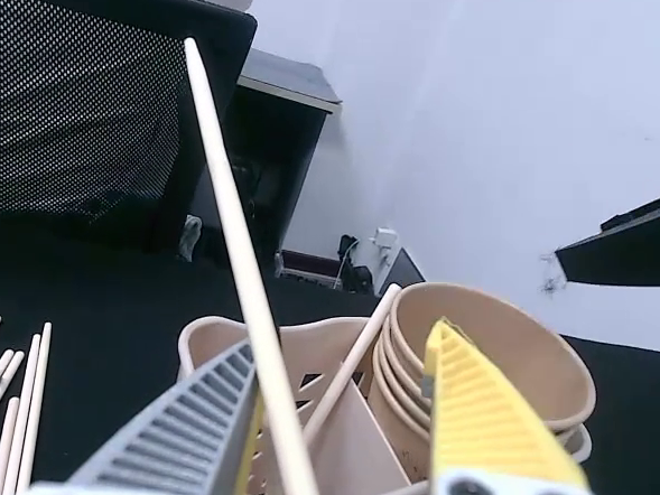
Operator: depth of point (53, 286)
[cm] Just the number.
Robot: 42.0
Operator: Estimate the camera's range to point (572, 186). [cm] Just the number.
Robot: 96.1
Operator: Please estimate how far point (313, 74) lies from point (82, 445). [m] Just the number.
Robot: 1.321
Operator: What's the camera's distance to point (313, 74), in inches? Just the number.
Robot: 57.7
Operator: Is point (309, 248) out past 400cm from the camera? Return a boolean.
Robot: false
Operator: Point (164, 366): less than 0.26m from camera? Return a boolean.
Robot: false
